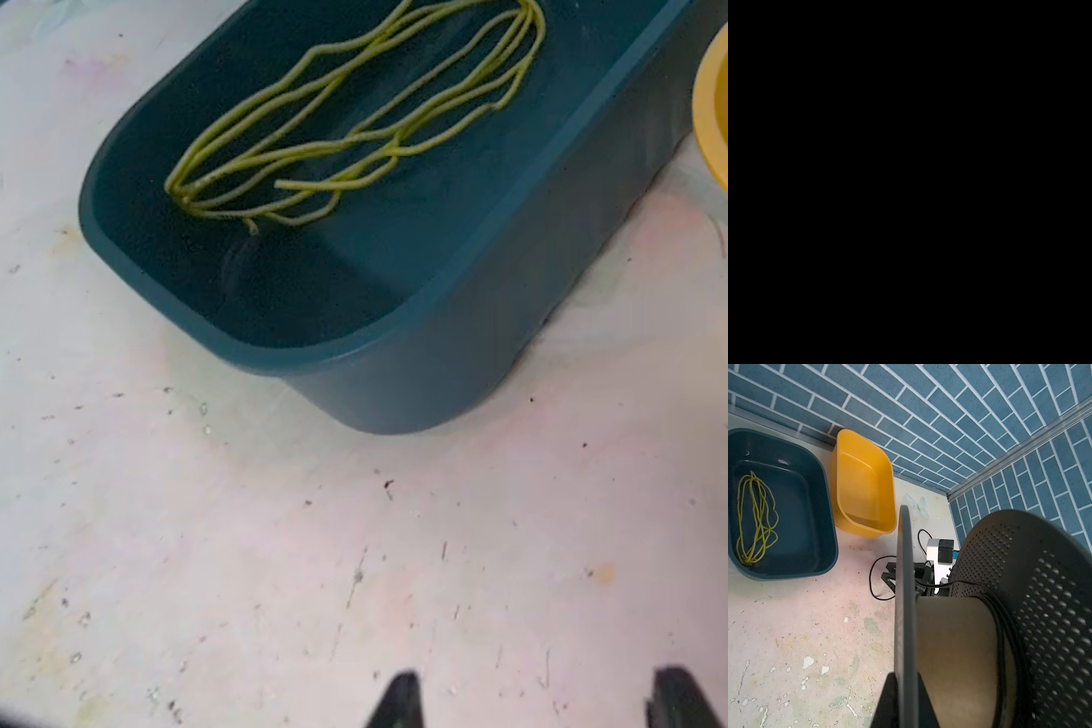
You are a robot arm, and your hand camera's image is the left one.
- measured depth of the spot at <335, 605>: 226 mm
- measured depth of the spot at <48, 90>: 478 mm
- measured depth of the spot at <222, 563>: 251 mm
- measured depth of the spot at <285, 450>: 262 mm
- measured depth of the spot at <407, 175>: 297 mm
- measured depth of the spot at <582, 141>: 187 mm
